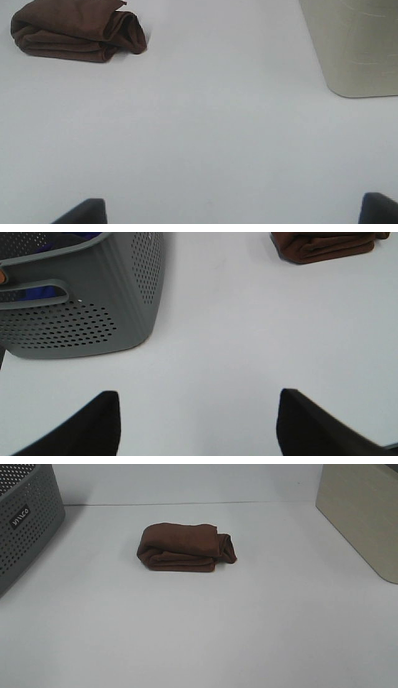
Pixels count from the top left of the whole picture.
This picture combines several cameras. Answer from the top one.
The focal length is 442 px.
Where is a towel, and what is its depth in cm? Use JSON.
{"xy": [74, 25], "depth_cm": 41.1}
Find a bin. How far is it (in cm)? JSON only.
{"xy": [382, 28], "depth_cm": 31.5}
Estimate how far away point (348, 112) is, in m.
0.375
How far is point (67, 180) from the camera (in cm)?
34.0
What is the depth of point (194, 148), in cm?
35.1
